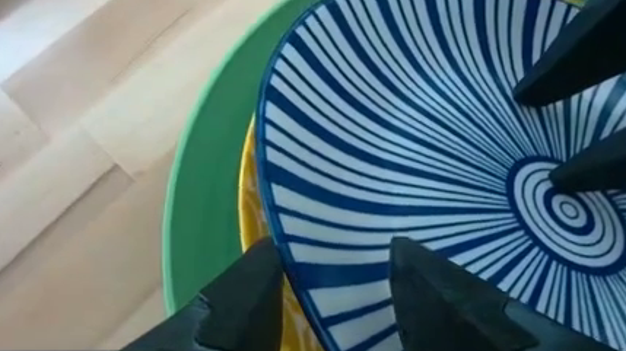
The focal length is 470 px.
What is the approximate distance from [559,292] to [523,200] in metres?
0.035

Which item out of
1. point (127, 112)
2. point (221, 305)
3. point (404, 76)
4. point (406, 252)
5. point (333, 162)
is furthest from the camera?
point (127, 112)

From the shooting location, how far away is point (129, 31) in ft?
0.779

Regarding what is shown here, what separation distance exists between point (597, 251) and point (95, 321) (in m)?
0.189

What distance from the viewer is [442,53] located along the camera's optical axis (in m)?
0.193

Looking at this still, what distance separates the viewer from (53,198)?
20.4 centimetres

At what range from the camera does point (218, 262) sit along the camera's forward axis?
0.540ft

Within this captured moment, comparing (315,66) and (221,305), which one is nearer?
(221,305)

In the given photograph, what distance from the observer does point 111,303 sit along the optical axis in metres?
0.188

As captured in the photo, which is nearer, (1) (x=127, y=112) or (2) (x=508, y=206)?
(2) (x=508, y=206)

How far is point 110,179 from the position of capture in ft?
0.679

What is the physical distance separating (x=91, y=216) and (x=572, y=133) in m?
0.204

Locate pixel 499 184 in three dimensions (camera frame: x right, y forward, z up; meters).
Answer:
(0.069, 0.177, -0.003)

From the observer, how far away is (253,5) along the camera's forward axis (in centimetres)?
24.4

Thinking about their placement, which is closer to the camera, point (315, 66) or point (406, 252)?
point (406, 252)

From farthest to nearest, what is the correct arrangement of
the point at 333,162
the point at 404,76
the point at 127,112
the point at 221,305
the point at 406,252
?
the point at 127,112 > the point at 404,76 > the point at 333,162 > the point at 406,252 > the point at 221,305

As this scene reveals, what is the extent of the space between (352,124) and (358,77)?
2.0 centimetres

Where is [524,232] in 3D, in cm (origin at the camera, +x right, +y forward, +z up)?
(7.4, 16.7, -2.0)

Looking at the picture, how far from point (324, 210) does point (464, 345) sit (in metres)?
0.079

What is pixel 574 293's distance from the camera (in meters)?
0.156

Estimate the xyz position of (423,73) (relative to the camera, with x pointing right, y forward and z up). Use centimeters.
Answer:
(4.4, 18.9, 4.0)

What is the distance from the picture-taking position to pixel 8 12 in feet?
0.788

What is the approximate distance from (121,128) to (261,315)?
17.1cm
